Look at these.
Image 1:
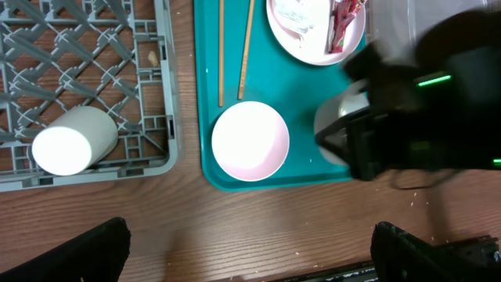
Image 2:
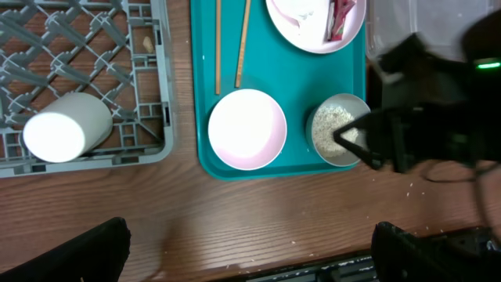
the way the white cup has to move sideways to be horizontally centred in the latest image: right.
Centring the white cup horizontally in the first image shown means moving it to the right.
